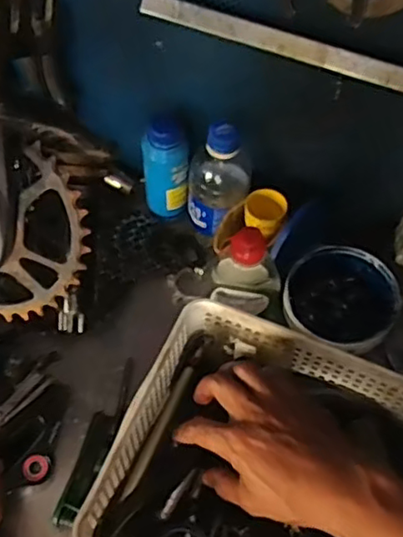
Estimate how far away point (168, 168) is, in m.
0.627
